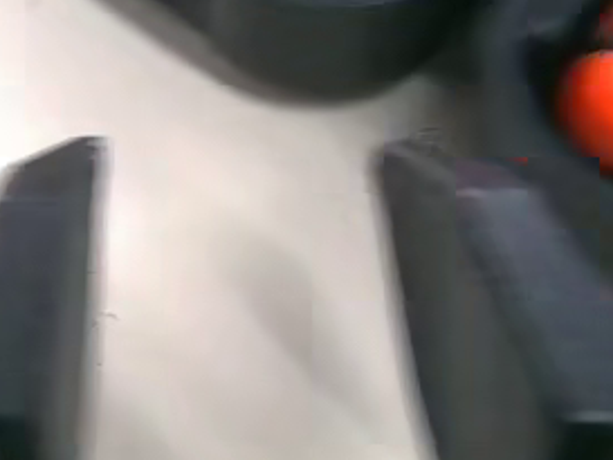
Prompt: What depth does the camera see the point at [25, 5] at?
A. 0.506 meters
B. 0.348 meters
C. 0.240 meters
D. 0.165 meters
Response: D

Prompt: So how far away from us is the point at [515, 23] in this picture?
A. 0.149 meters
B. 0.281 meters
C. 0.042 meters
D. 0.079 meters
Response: A

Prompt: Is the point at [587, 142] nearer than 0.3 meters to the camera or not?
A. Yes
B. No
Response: A

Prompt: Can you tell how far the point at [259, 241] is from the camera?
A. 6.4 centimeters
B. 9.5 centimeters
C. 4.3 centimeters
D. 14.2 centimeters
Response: D

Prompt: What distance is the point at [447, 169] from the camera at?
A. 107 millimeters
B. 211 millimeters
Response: A

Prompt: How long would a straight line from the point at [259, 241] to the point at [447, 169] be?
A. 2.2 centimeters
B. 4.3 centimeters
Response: B

